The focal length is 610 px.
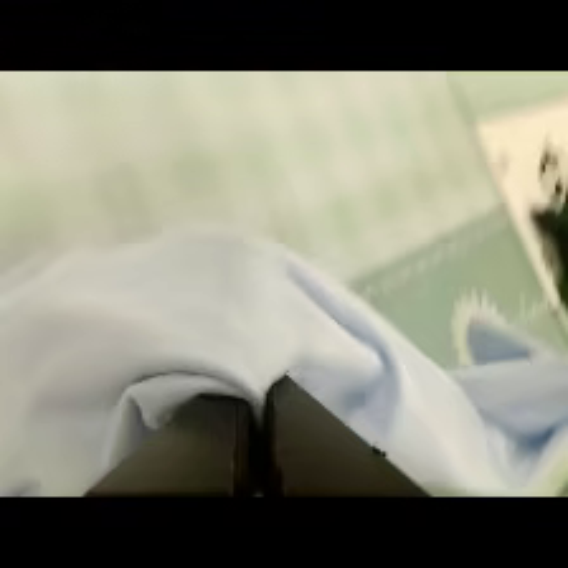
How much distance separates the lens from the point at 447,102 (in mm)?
773

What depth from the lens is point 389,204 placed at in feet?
2.138

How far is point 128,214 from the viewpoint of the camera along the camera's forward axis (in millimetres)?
458

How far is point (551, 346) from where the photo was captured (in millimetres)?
775

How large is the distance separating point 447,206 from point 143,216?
15.77 inches

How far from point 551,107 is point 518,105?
105 millimetres

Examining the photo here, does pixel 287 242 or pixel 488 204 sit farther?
pixel 488 204

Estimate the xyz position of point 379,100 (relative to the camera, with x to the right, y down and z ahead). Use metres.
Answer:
(0.127, -0.216, 0.678)

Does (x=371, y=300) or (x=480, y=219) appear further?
(x=480, y=219)

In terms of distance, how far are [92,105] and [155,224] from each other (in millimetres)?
99

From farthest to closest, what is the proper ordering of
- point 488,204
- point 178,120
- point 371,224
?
point 488,204, point 371,224, point 178,120

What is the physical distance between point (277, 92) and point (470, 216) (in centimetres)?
30.7

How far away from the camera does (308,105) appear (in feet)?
1.972

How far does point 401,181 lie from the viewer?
0.674 m

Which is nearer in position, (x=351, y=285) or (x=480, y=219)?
(x=351, y=285)

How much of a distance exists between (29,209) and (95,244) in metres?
0.050

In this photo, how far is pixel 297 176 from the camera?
57.4 centimetres

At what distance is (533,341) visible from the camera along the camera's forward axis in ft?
2.480

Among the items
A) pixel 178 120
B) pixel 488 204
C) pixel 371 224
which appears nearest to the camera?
pixel 178 120

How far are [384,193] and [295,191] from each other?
12.8 cm

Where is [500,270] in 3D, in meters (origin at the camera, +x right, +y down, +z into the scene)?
(0.294, -0.030, 0.758)

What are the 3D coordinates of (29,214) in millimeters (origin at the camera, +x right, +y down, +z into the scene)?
(-160, -54, 413)

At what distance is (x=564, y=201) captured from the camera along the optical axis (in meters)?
0.906
